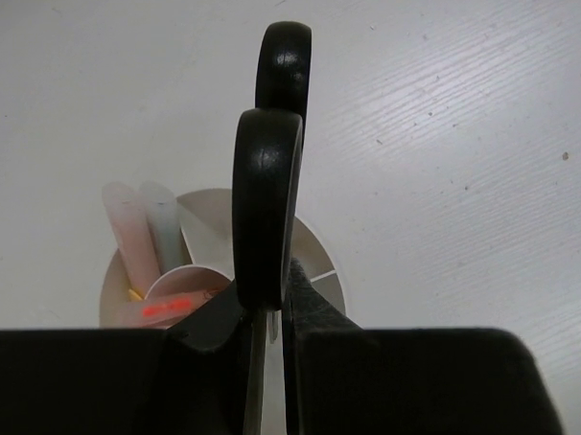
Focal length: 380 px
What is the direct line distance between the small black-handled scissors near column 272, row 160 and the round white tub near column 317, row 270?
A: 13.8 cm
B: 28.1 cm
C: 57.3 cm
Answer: A
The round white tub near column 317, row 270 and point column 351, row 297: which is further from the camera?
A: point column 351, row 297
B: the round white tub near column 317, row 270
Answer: A
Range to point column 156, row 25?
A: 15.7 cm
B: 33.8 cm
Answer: B
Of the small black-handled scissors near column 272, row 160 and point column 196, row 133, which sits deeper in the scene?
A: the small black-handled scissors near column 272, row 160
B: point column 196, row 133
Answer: B
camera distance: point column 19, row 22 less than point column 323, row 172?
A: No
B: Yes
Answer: A
